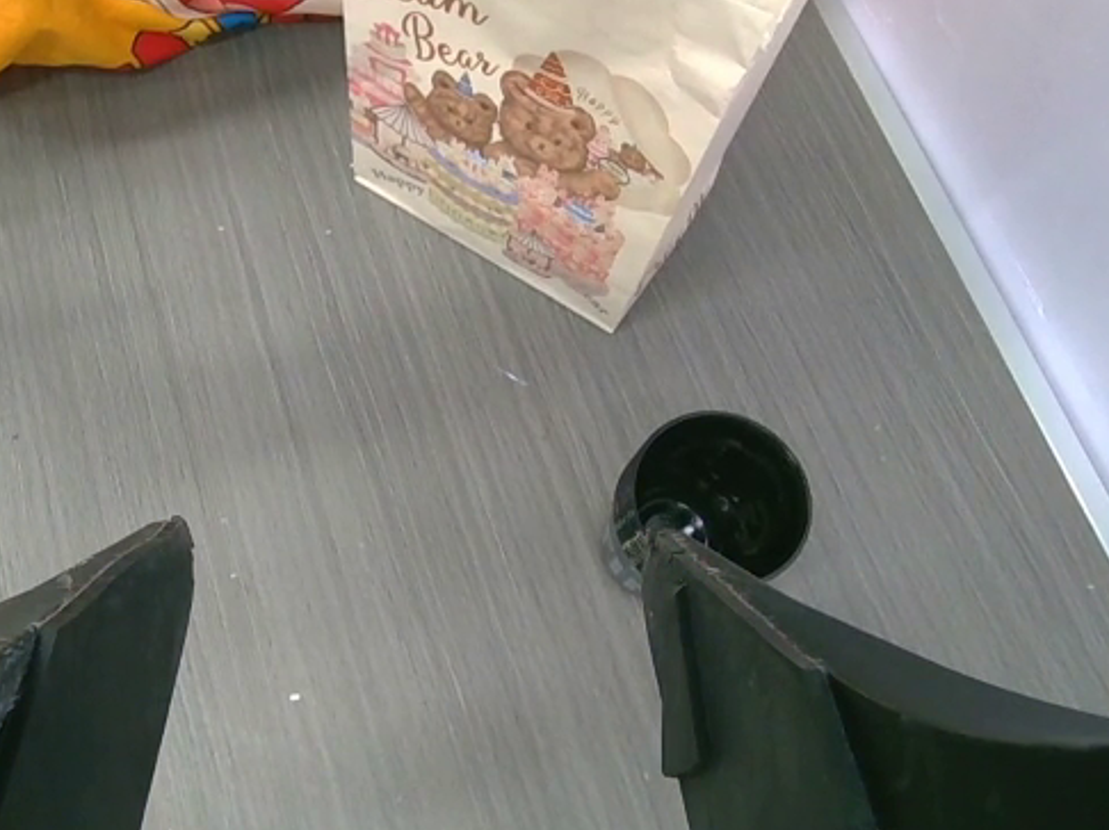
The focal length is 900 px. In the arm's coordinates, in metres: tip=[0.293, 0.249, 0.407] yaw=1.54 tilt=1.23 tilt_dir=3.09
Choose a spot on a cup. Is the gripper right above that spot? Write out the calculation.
Cup: at (719, 493)
Spot straight below the gripper: (382, 705)
Error right in the image ≈ 0.182 m
Error up in the image ≈ 0.109 m
Image right, in the arm's axes = (cos(yaw), sin(yaw)) = (cos(1.54), sin(1.54)) = (0.031, 1.000)
Image up, in the arm's axes = (-sin(yaw), cos(yaw)) = (-1.000, 0.031)
Move = error right × image right + error up × image up = 0.182 × (0.031, 1.000) + 0.109 × (-1.000, 0.031) = (-0.103, 0.185) m
Target = tip + move = (0.293, 0.249) + (-0.103, 0.185) = (0.190, 0.434) m
Distance to move = √((-0.103)² + 0.185²) = 0.212 m
Lined up (within 0.02 m)? 0.212 ≥ 0.02, so no
